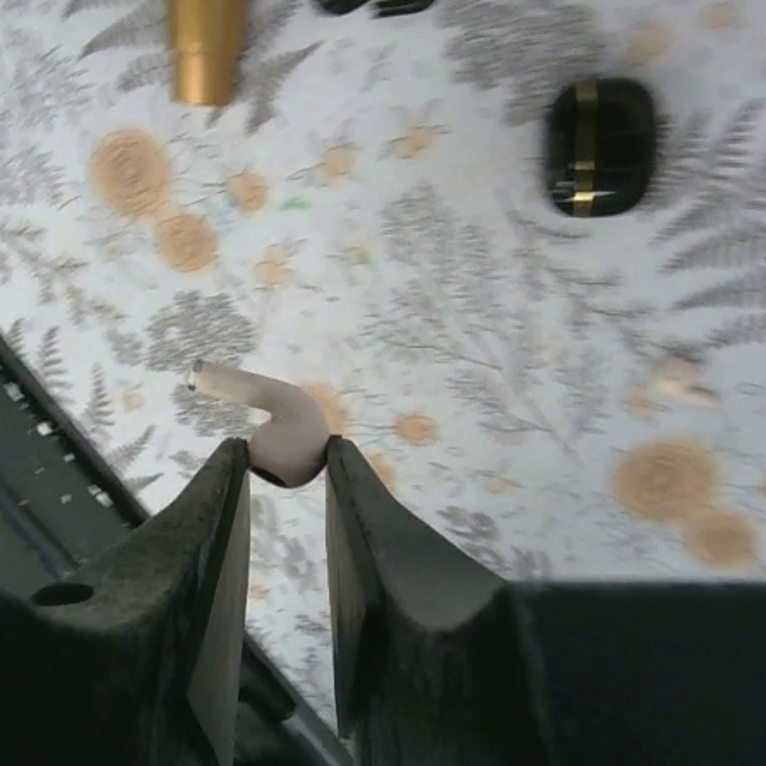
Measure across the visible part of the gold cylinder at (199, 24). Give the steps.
True span: about 3.0 cm
Endpoints: (170, 24), (244, 24)
Apparent span = 244 - 170 = 74 px
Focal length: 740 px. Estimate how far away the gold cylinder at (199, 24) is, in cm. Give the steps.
Distance = focal length * true span / apparent span = 740 * 3.0 / 74 = 30.0 cm
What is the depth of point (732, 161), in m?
0.298
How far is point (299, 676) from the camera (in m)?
0.431
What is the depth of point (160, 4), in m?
0.321
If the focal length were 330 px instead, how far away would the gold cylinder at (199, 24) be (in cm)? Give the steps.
Distance = focal length * true span / apparent span = 330 * 3.0 / 74 = 13.4 cm
